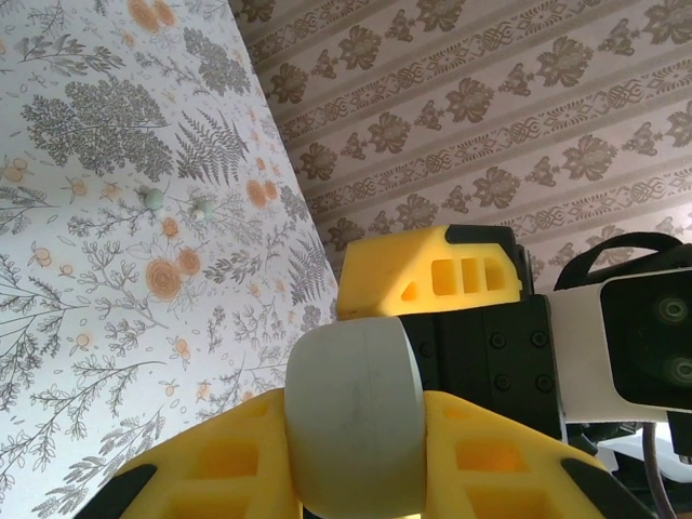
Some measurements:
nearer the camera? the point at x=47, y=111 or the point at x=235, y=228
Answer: The point at x=47, y=111
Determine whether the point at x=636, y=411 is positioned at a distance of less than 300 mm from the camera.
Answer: Yes
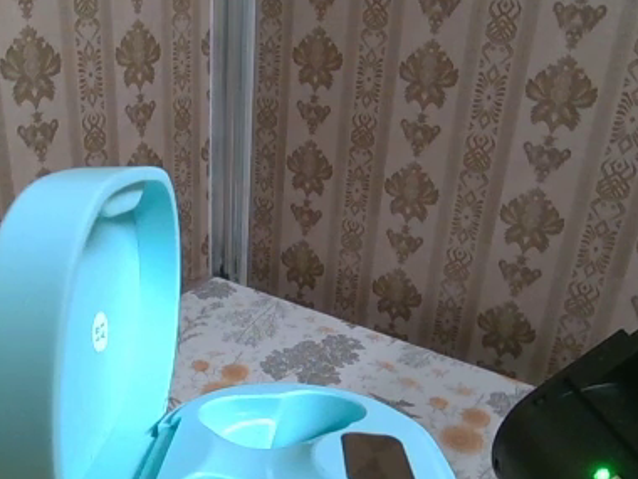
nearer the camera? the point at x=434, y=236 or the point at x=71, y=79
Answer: The point at x=71, y=79
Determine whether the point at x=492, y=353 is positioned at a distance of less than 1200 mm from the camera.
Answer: Yes
